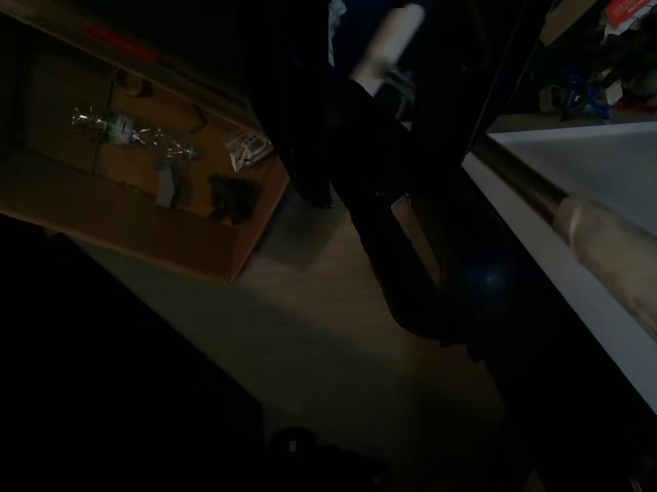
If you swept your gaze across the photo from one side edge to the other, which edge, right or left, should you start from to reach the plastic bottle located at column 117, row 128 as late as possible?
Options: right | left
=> right
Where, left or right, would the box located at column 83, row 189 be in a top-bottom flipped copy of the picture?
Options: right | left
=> left
